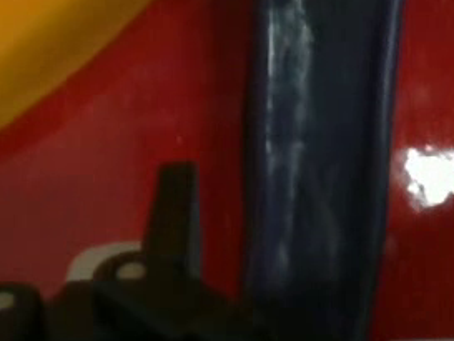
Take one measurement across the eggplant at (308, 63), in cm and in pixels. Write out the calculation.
Real span ≈ 3.2 cm
Edges: (252, 63), (395, 65)
Apparent span = √((395 - 252)² + (65 - 63)²) = 143 px
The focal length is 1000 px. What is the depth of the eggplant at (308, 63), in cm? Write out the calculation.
Depth = focal length · real span / apparent span = 1000 · 3.2 / 143 = 22.4 cm
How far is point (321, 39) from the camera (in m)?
0.219
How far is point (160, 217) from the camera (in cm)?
15.5
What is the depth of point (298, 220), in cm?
21.6
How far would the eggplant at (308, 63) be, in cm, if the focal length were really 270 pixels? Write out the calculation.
Depth = focal length · real span / apparent span = 270 · 3.2 / 143 = 6.0 cm
